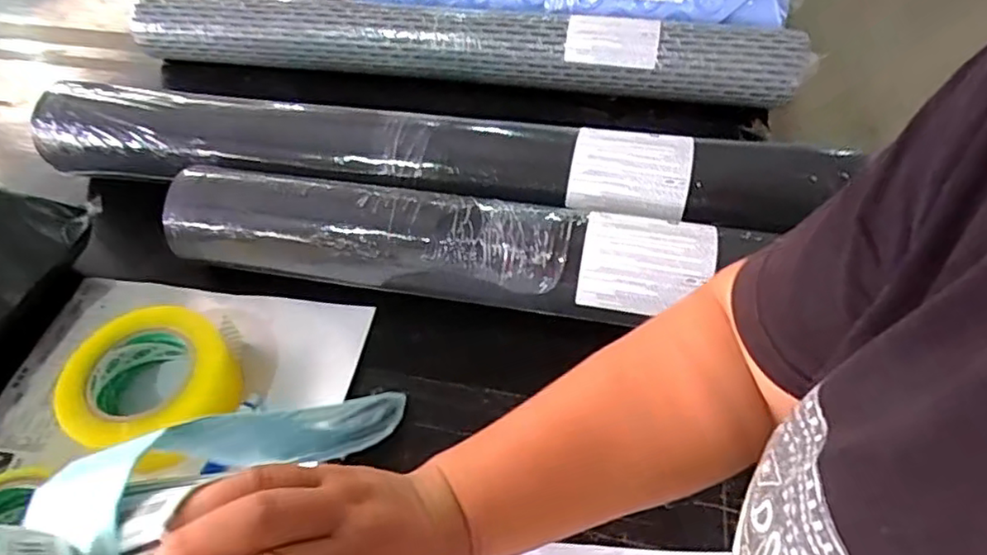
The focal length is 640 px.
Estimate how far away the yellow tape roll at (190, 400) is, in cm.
50.3
